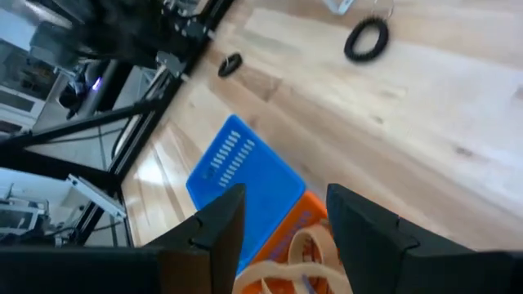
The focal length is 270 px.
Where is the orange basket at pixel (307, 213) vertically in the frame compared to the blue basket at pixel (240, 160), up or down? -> down
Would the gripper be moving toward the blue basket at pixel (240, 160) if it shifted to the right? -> no
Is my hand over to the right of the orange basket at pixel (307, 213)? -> no
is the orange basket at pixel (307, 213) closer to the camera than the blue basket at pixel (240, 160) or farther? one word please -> closer
